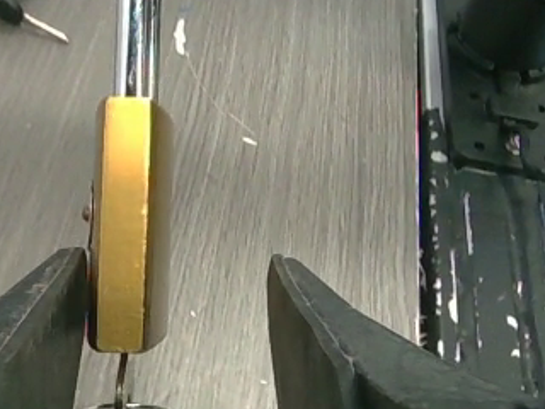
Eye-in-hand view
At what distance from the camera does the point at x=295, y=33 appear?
Approx. 435mm.
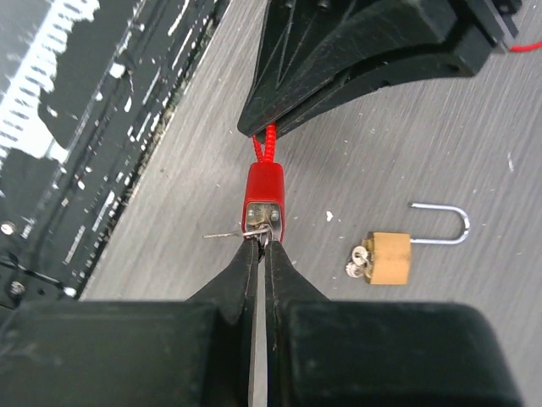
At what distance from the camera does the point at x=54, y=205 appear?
Approx. 309mm.
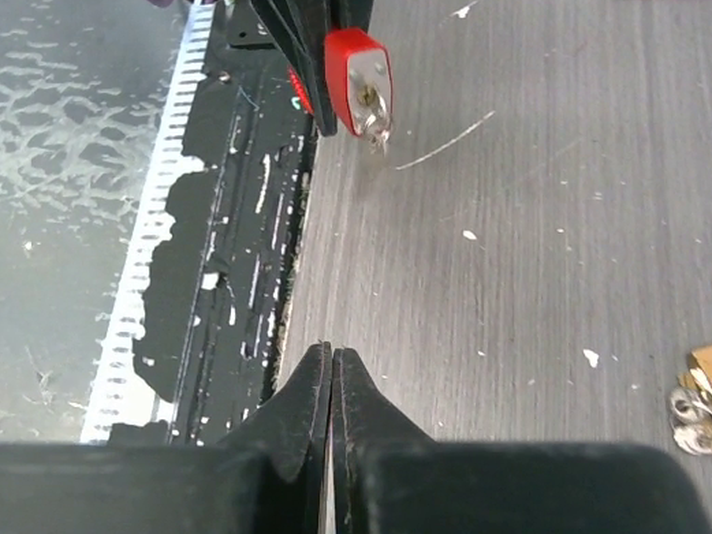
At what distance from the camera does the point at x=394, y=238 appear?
Approx. 368mm.
